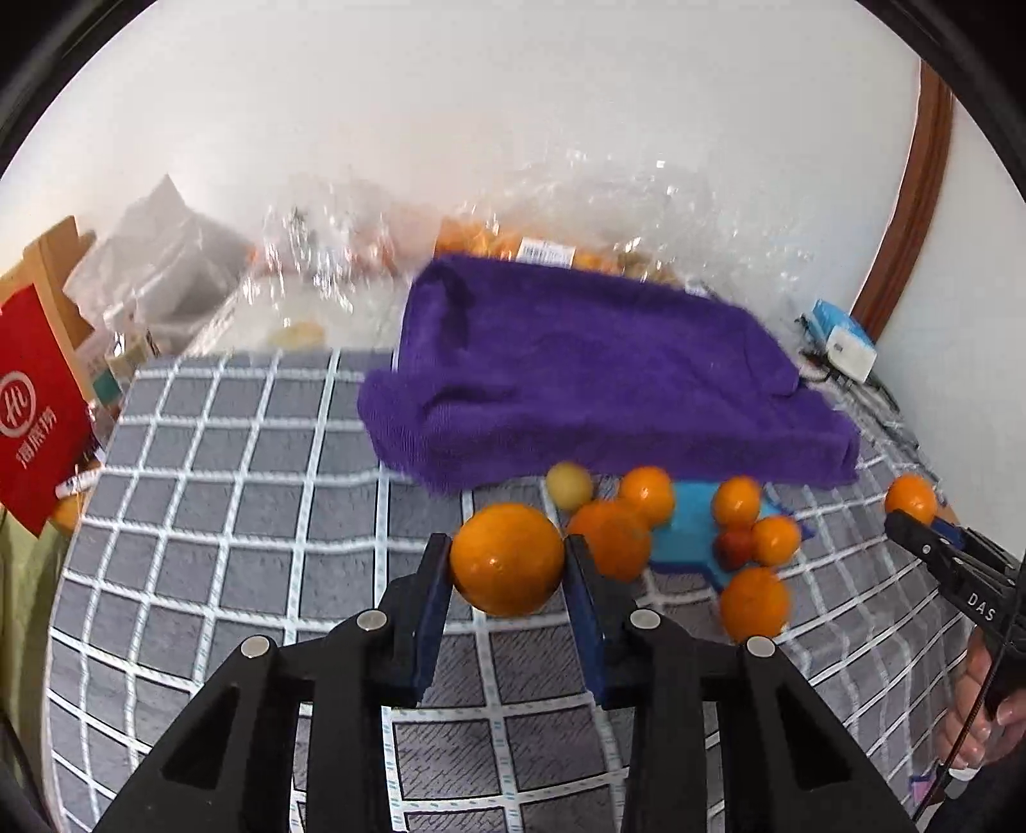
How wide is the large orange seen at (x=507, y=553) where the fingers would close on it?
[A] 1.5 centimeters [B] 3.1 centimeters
[B] 3.1 centimeters
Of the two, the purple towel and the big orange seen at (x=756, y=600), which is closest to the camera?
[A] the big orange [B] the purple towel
[A] the big orange
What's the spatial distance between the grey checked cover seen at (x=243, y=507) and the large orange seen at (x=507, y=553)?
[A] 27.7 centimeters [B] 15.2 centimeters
[B] 15.2 centimeters
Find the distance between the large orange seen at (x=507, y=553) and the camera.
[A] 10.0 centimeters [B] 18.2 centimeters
[A] 10.0 centimeters
